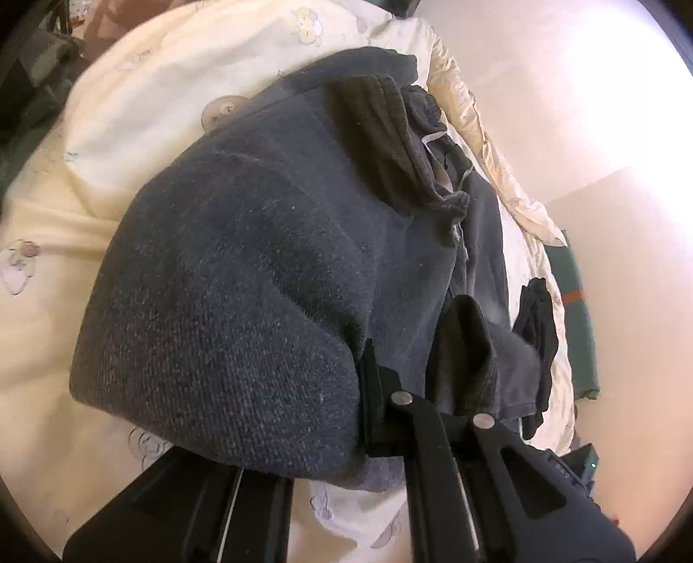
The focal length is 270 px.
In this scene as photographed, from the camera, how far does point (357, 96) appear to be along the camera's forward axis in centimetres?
18.4

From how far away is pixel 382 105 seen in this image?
7.22 inches

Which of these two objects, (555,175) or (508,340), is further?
(555,175)

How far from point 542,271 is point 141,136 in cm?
114.8

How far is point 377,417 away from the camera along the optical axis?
0.241 feet

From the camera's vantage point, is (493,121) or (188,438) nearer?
(188,438)

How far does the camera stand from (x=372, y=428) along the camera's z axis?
0.229 feet

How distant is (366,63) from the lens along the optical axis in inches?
8.28

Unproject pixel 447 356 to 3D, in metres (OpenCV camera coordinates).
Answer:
(0.078, 0.062, 0.193)

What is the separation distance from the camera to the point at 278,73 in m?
0.186

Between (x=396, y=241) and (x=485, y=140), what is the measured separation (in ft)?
2.665

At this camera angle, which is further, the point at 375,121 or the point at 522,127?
the point at 522,127

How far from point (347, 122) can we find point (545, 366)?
0.576 meters

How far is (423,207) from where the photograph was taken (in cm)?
21.7

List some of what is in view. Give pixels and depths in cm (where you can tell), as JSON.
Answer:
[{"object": "waistband", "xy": [390, 143], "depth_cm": 19.0}, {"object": "cream bedsheet", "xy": [108, 129]}, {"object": "pants", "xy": [259, 259]}]

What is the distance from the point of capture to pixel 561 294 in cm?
98.4

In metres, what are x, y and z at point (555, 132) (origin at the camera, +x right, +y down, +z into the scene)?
(1.164, -0.811, 0.983)

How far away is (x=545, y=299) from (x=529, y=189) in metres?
1.117
